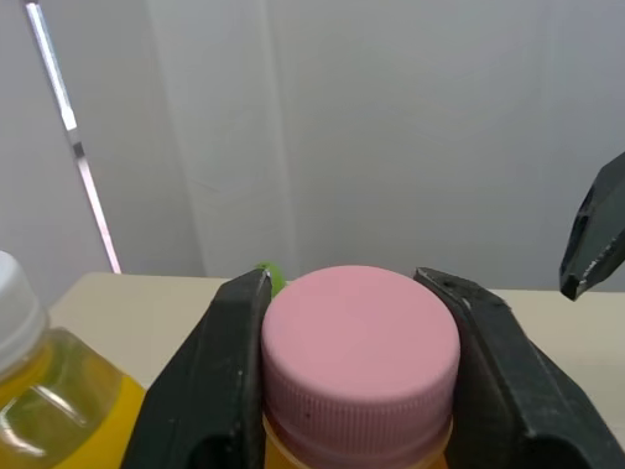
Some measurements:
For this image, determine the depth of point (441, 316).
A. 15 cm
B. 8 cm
B
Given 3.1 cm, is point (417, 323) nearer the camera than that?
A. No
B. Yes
A
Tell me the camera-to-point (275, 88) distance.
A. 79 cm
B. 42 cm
A
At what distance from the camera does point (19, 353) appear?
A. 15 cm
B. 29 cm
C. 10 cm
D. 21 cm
C
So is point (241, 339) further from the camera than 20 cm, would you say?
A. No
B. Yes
A
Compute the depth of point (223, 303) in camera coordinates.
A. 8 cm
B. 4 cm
A
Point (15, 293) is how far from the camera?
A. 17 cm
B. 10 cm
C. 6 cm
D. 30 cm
B
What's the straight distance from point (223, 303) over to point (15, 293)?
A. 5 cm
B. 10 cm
A
